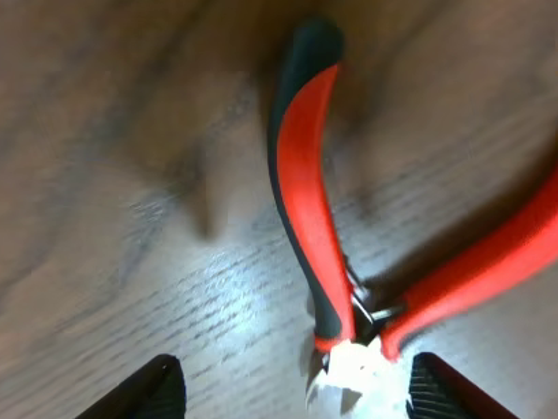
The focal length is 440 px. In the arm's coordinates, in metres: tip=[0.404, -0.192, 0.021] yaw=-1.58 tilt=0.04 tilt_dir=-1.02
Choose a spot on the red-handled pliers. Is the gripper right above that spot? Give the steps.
Red-handled pliers: at (314, 204)
Spot straight below the gripper: (285, 305)
Offset right in the image ≈ 0.006 m
Offset up in the image ≈ 0.035 m
Image right, in the arm's axes = (cos(yaw), sin(yaw)) = (cos(-1.58), sin(-1.58)) = (-0.009, -1.000)
Image up, in the arm's axes = (-sin(yaw), cos(yaw)) = (1.000, -0.009)
Move = offset right × image right + offset up × image up = 0.006 × (-0.009, -1.000) + 0.035 × (1.000, -0.009) = (0.035, -0.006) m
Target = tip + move = (0.404, -0.192) + (0.035, -0.006) = (0.439, -0.198) m
Distance to move = √(0.035² + (-0.006)²) = 0.036 m
Lined up (within 0.02 m)? 0.036 ≥ 0.02, so no
